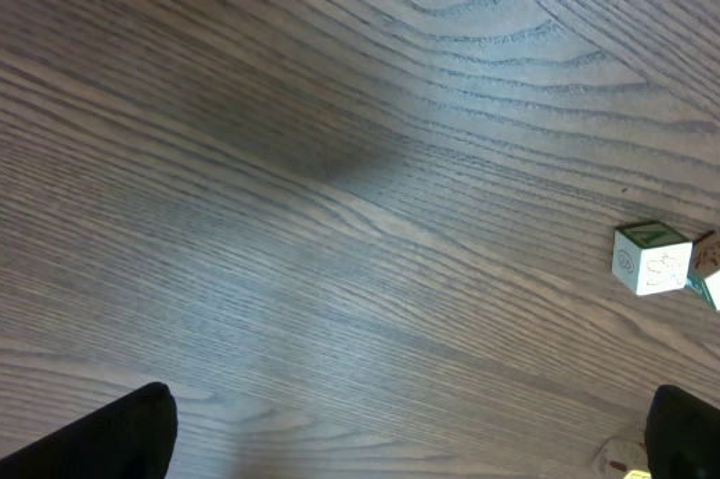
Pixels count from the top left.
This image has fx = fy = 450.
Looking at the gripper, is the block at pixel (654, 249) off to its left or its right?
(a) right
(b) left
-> a
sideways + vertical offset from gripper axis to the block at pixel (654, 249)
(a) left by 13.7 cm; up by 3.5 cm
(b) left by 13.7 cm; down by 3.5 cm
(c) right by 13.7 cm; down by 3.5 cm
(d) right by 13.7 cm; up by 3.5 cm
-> c
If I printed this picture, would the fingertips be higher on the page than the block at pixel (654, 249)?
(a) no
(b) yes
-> a
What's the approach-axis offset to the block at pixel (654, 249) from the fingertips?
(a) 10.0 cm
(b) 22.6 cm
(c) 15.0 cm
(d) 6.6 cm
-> c
